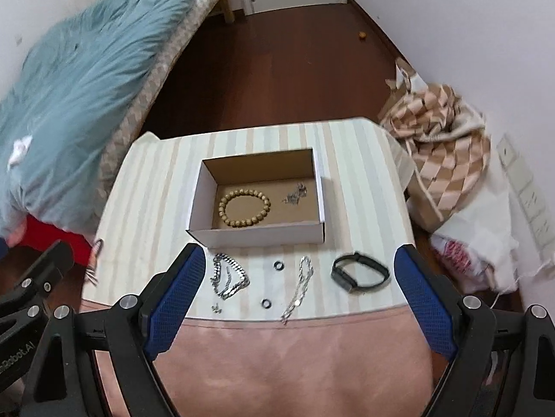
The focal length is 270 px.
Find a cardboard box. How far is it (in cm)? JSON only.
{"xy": [275, 174], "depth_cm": 42.6}
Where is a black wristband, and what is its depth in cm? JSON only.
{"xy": [340, 275], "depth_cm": 31.9}
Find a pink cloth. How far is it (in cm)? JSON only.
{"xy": [354, 378], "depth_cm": 25.4}
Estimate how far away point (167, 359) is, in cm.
27.8
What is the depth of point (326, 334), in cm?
29.4
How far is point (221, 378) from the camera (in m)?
0.26
